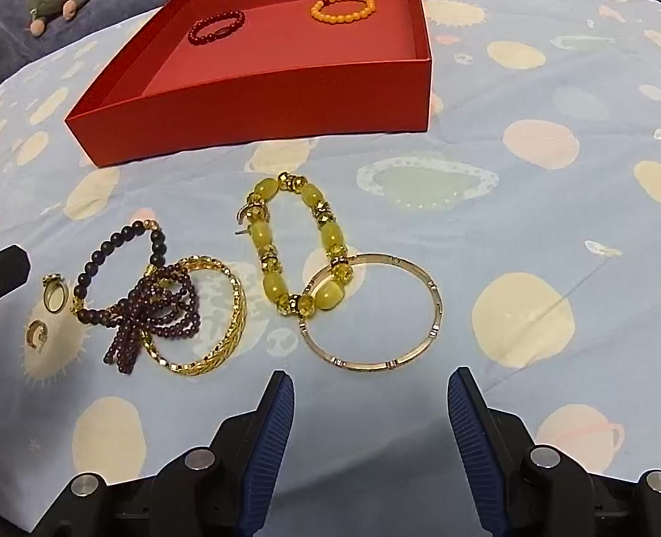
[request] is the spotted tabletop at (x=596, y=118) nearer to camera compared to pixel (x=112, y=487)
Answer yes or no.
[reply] No
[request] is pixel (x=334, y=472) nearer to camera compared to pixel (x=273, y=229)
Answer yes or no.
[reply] Yes
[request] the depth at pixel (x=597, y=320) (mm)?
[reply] 148 millimeters
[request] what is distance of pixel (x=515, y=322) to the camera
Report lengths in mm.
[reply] 157 millimeters
